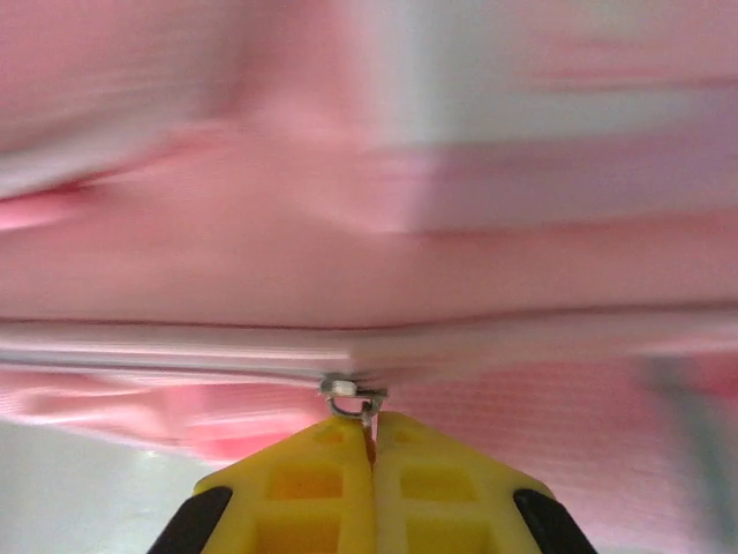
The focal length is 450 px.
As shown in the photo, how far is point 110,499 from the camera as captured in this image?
0.670 feet

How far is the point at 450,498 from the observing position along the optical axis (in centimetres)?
7.1

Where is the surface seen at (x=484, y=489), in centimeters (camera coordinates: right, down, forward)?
(1.7, 3.0, 6.4)

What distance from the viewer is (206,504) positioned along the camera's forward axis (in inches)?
2.36

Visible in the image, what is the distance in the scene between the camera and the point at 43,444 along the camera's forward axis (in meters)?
0.206

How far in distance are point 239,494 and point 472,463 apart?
0.117 feet

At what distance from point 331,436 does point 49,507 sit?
21.0 centimetres

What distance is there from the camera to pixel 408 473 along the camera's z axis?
7.1 centimetres

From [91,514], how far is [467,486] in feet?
0.703

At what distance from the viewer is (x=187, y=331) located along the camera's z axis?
0.358ft

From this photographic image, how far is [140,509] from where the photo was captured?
0.202 meters

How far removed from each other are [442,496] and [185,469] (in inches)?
6.20

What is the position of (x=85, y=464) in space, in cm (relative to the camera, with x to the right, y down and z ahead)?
(-12.7, 8.5, 20.3)

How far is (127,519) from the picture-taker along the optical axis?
0.204 meters

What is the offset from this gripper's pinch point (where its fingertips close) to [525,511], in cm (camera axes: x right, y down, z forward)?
(1.9, -0.3, -3.5)

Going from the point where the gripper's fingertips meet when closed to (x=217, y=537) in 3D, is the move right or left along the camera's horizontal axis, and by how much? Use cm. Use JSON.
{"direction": "left", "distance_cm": 1.9}

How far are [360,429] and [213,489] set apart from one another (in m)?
0.029

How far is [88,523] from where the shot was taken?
209mm

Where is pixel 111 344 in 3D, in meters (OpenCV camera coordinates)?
(-0.064, 0.017, 0.112)
